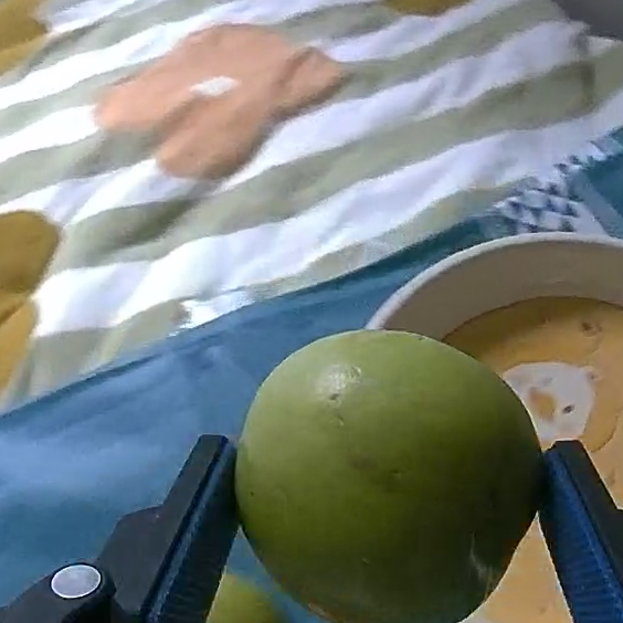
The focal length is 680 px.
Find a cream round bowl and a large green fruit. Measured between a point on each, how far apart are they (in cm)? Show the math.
Cream round bowl: at (473, 283), depth ≈ 30.6 cm
Large green fruit: at (387, 457), depth ≈ 9.7 cm
Gap in the image plane ≈ 4.4 cm
Depth gap = 30.6 - 9.7 = 20.9 cm
Total distance = √(gap in the image plane² + depth gap²) = √(4.4² + 20.9²) = 21.4 cm
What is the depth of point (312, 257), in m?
0.60
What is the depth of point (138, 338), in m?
0.53
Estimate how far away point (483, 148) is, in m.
0.67
